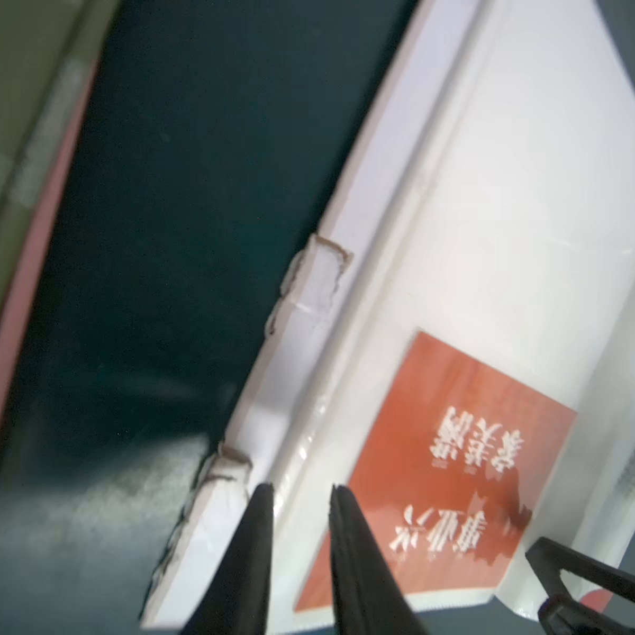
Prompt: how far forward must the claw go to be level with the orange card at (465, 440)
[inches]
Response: Approximately 1.7 inches.

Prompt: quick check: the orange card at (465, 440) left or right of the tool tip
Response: Going by the photo, right.

